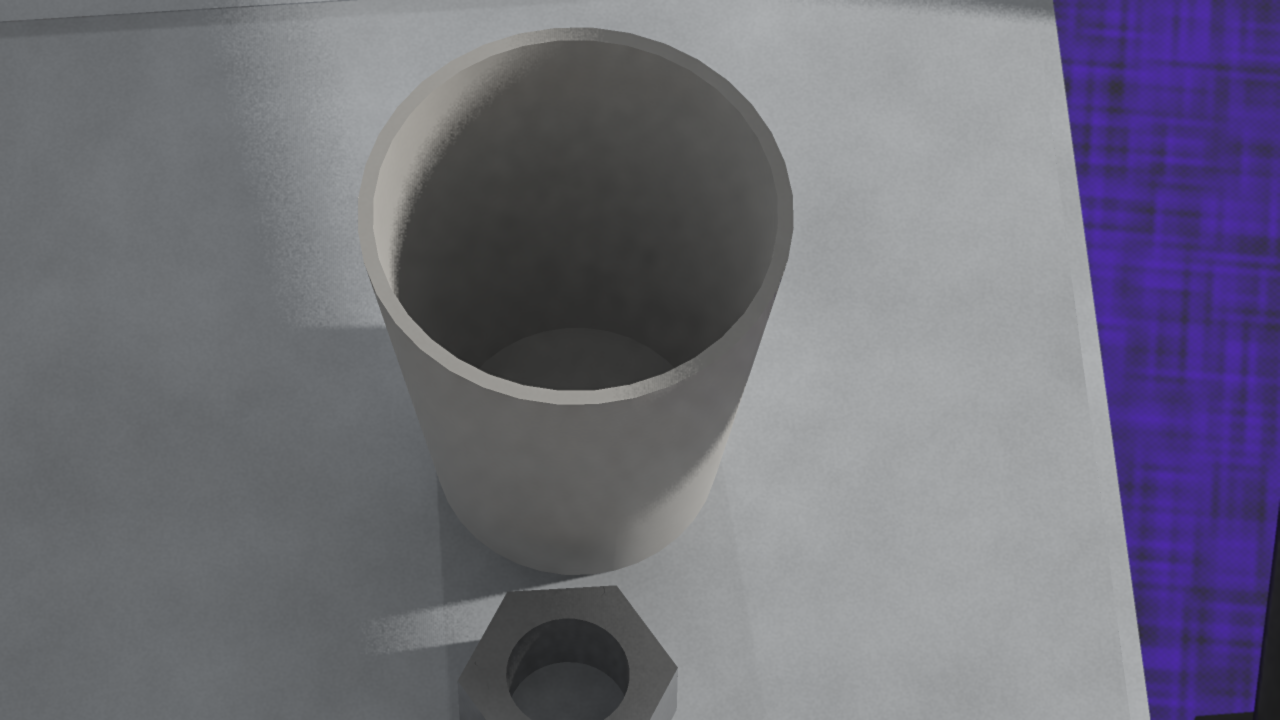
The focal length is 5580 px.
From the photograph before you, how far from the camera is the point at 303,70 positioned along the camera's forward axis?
3.978ft

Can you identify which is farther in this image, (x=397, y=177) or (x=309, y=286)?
(x=309, y=286)

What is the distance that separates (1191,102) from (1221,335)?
0.086 m

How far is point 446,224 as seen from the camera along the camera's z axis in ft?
3.702

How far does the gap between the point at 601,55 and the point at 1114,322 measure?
2.235 ft

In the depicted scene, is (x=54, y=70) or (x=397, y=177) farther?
(x=54, y=70)

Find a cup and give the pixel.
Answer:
[575, 280]

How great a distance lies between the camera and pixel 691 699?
114.1cm

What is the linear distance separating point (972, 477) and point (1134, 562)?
22.28 inches

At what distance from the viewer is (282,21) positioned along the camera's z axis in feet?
3.998

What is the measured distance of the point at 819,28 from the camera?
47.98 inches

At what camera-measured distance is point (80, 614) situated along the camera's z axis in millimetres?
1149

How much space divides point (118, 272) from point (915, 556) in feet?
0.594

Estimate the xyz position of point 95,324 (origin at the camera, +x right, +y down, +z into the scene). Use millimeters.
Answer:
(-115, -8, 1182)

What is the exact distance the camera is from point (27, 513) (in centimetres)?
116.0

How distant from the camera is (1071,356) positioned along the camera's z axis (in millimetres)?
1180

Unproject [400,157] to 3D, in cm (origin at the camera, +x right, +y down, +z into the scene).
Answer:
(-4.7, -4.0, 109.6)
